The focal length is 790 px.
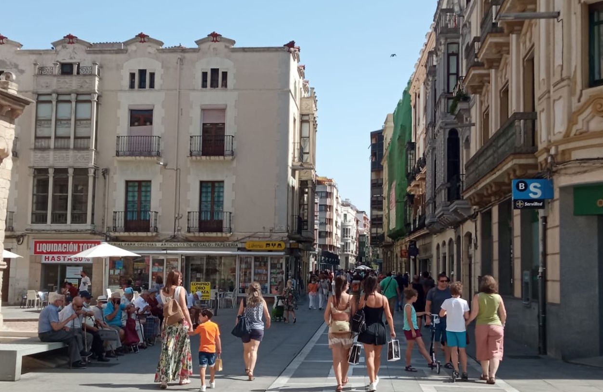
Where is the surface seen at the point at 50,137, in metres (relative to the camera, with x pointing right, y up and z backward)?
(-12.34, 2.85, -38.08)

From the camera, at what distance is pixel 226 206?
38385 mm

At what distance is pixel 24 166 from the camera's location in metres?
38.1

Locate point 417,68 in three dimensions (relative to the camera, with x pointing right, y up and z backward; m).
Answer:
(7.30, 8.00, -49.70)

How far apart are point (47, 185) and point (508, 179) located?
2607 cm

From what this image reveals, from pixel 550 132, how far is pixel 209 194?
2449cm

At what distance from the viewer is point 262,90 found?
38757 mm

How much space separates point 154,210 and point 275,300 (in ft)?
46.2

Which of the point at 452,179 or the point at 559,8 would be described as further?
the point at 452,179

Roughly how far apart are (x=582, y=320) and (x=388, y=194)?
5541cm

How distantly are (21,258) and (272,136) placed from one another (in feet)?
44.2

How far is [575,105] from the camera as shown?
1529 cm

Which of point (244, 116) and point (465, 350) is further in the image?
point (244, 116)

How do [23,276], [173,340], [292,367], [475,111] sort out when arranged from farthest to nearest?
1. [23,276]
2. [475,111]
3. [292,367]
4. [173,340]

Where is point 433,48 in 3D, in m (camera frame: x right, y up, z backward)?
(6.78, 7.58, -40.64)

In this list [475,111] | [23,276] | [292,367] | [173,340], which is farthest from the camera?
[23,276]

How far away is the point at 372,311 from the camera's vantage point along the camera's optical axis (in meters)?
11.3

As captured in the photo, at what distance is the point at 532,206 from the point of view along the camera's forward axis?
15943 millimetres

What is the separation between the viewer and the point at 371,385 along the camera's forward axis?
36.2ft

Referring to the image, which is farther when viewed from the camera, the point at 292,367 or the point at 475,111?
the point at 475,111

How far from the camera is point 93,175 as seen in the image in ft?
125

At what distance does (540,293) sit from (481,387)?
494cm

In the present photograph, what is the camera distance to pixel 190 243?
38.1 meters
